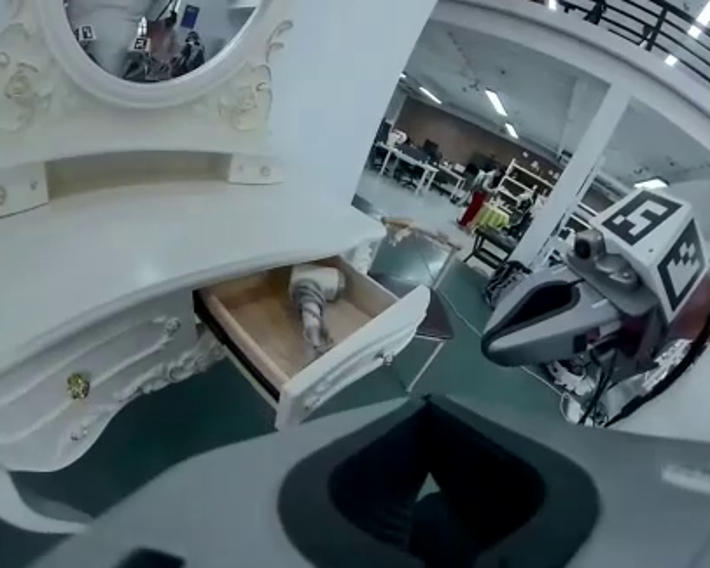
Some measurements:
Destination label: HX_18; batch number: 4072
1. From the camera's point of view, which is nearer: the white hair dryer at 312,304 or the spot at pixel 446,362?
the white hair dryer at 312,304
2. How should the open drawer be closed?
Push its front panel gently and evenly inward, making sure nothing inside sticks out.
3. Measure the white hair dryer at 312,304 to the spot at pixel 446,362, straight line.
about 1.30m
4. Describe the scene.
A white, ornately carved dressing table stands on a green floor with one drawer pulled open and a pale object lying inside it. Gripper parts are in the foreground and at the right, where one carries black-and-white square markers. Behind them is a large room with desks, shelves and ceiling lights.
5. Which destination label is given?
The destination label is HX_18.
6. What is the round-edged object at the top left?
A mirror in a white frame
